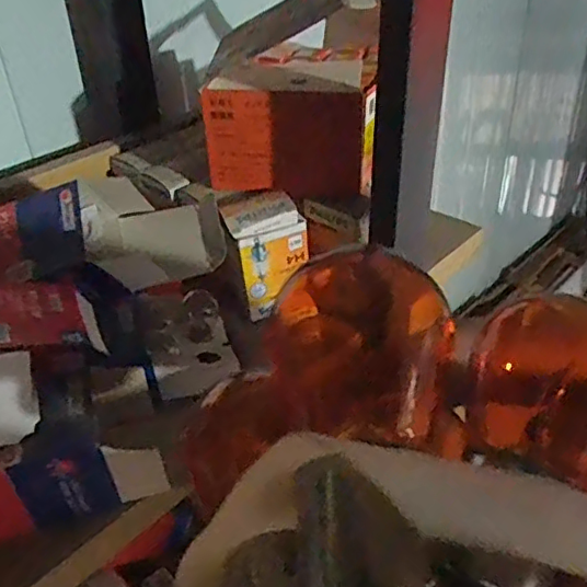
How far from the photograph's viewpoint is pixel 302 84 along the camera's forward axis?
0.414m

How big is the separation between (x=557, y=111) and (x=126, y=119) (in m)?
1.394

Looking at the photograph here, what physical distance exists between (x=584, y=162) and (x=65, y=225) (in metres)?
1.647

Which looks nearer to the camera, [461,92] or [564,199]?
[461,92]

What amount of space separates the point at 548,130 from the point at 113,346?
1.566m

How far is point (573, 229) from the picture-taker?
70.57 inches

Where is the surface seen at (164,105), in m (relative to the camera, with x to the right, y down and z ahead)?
(-0.126, -0.184, 0.612)

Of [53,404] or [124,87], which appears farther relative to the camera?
[124,87]

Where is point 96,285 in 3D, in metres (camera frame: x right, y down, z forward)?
(-0.112, -0.005, 0.356)

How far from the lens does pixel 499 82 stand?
1.418m

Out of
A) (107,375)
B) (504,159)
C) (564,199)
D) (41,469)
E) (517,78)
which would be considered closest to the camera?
(41,469)

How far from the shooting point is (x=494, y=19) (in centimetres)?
133.8

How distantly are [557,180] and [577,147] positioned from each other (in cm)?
9.8

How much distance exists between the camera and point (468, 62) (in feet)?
4.690

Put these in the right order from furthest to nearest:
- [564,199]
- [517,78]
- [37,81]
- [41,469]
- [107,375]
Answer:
[564,199] → [517,78] → [37,81] → [107,375] → [41,469]

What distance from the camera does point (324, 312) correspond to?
0.452m

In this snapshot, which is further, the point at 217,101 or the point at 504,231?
the point at 504,231

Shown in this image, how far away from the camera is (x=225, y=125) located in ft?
1.375

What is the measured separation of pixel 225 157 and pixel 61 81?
0.201m

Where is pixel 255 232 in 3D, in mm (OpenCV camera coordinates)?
(-24, -39, 401)

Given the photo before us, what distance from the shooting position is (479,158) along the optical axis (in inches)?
62.60

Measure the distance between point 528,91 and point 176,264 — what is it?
1318 mm

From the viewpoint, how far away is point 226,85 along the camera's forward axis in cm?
41.7
